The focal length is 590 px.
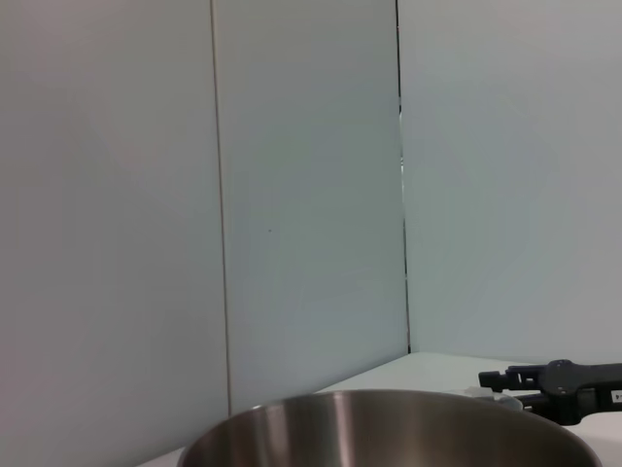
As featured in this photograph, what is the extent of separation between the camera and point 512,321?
0.860 meters

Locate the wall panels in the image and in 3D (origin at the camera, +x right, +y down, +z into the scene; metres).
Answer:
(302,195), at (-0.002, -0.052, 0.752)

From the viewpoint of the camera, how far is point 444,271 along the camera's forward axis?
3.017ft

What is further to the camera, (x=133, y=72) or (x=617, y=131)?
(x=617, y=131)

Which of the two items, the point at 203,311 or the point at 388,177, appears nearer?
the point at 203,311

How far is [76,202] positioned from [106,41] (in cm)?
14.9

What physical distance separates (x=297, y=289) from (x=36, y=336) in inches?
13.12

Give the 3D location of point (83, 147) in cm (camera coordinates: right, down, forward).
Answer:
(-19.0, -7.6, 51.2)

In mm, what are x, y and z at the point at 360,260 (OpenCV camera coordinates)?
(80, 35, 852)

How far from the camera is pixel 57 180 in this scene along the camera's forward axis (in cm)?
49.3

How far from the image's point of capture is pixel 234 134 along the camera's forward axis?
65.8 cm

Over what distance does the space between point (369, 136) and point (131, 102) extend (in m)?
0.420

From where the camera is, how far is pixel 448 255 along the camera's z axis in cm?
91.4

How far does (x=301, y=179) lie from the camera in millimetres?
751

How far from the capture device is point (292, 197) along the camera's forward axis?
28.91 inches

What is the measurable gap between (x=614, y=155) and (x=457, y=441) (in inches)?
21.31

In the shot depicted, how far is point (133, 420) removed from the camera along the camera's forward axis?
545 millimetres
